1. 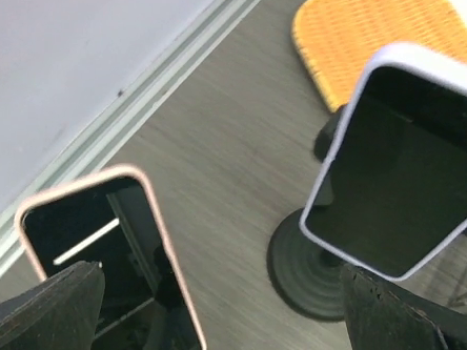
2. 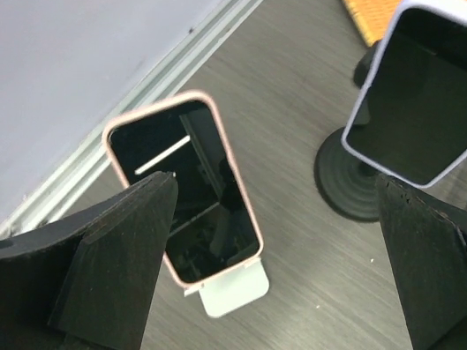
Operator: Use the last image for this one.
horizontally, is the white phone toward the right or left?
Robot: right
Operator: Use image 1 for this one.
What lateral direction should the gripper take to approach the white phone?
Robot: right
